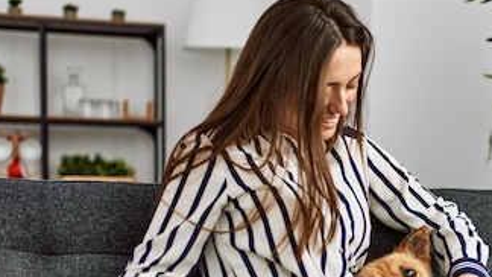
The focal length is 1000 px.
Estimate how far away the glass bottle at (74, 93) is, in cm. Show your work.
Opposite edges: (73, 65), (73, 115)
Real size ≈ 28.3 cm
Apparent size = 115 − 65 = 50 px
Depth = focal length × real size ÷ apparent size = 1000 × 28.3 ÷ 50 = 566.0 cm
